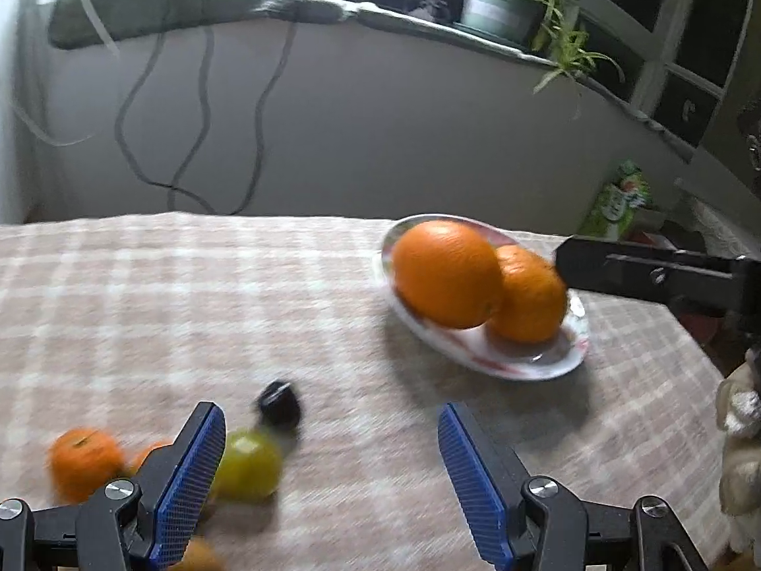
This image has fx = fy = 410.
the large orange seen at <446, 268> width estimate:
7 centimeters
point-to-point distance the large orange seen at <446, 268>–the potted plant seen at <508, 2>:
63 centimeters
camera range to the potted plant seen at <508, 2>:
52 centimeters
